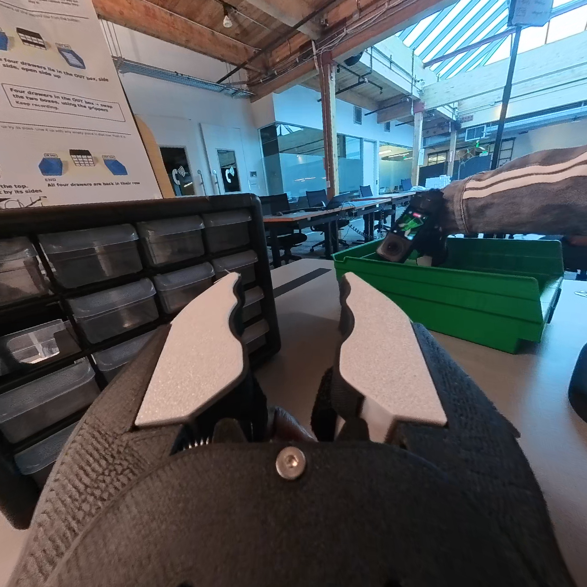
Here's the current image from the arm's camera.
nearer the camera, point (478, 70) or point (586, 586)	point (586, 586)
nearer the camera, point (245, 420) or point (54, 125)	point (245, 420)
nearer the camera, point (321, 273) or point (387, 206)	point (321, 273)
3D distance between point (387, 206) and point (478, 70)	3.66 m
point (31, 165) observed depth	0.32 m
